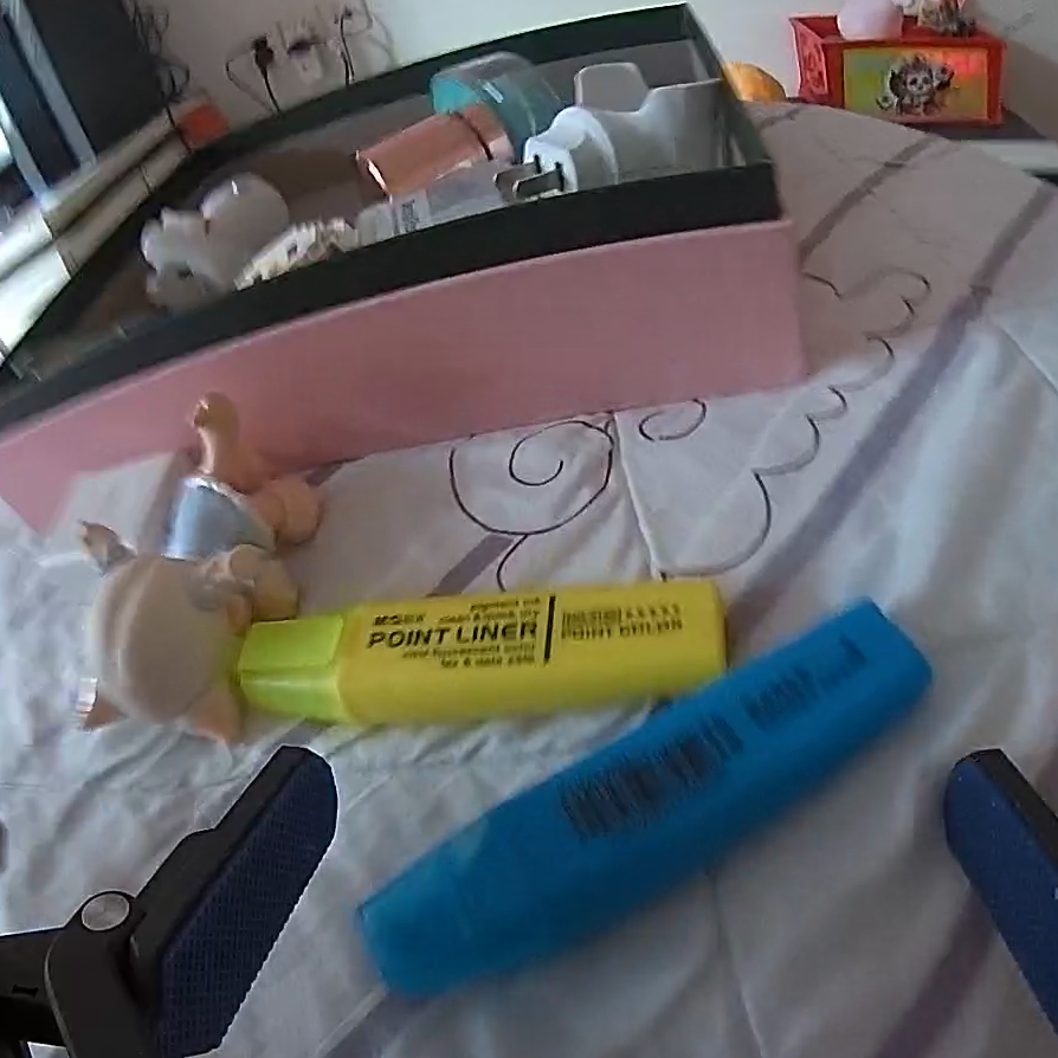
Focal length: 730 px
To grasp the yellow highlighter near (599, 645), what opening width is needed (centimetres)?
2.4 centimetres
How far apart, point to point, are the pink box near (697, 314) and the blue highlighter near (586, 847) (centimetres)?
11.7 centimetres
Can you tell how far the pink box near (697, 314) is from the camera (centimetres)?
16.2 centimetres
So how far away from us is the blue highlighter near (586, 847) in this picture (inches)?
4.1 inches
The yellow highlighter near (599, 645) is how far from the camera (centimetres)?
12.9 centimetres
